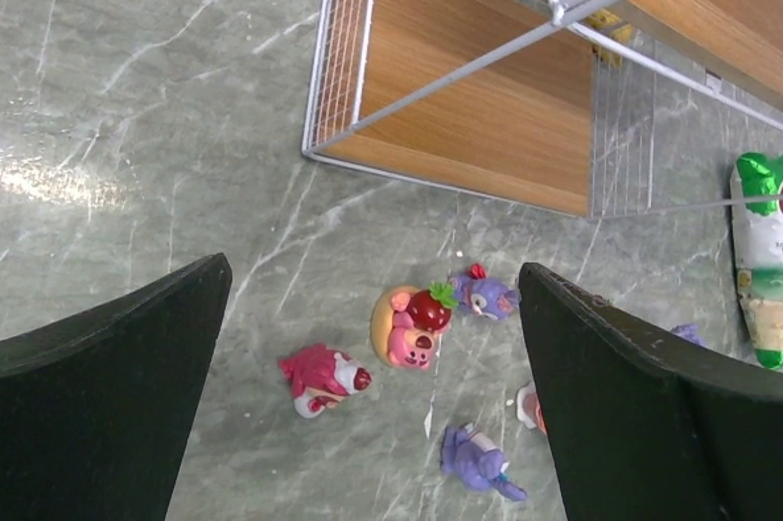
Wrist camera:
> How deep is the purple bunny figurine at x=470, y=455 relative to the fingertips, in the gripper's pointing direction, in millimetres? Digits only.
20
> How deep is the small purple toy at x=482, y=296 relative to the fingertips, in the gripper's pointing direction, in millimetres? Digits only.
121
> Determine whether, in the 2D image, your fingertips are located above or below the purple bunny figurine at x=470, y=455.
above
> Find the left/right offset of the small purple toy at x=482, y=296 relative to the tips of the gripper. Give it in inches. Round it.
3 right
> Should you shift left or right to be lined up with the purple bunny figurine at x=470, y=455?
right
